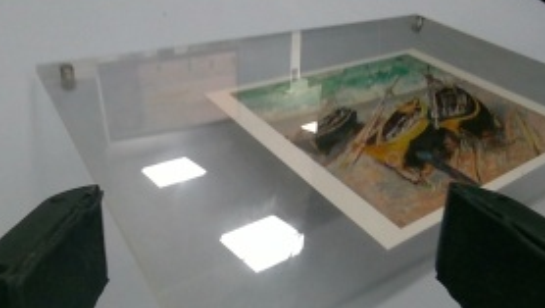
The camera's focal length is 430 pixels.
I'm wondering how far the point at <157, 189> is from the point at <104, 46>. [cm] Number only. 12.3
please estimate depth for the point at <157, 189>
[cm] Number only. 21.3
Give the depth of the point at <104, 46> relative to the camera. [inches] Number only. 11.0
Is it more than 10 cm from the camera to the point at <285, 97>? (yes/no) yes
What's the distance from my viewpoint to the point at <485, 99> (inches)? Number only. 10.7
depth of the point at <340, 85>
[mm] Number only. 264
